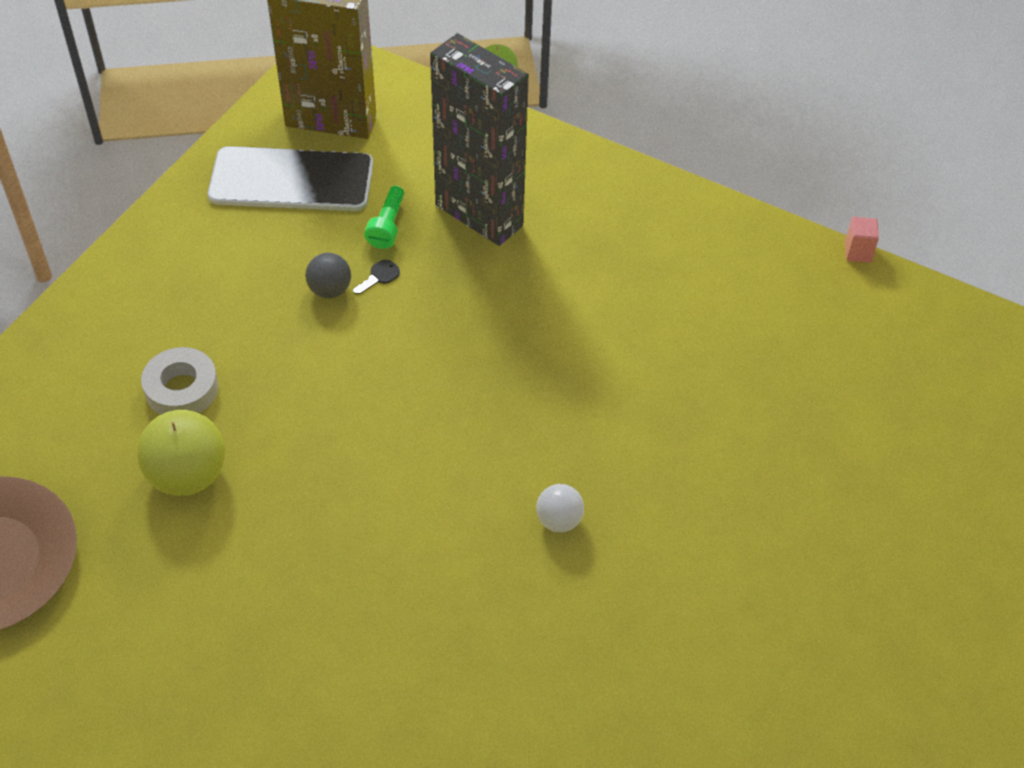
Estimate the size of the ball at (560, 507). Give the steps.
True size: about 3.9 cm
Edges: (560, 484), (560, 531)
Apparent size = 531 - 484 = 47 px
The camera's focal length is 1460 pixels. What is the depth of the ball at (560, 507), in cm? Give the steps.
Depth = focal length * true size / apparent size = 1460 * 3.9 / 47 = 121.1 cm
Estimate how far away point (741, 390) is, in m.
1.320
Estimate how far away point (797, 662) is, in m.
1.158
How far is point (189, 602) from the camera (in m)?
1.181
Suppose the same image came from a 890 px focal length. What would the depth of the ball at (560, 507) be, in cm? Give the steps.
Depth = focal length * true size / apparent size = 890 * 3.9 / 47 = 73.9 cm
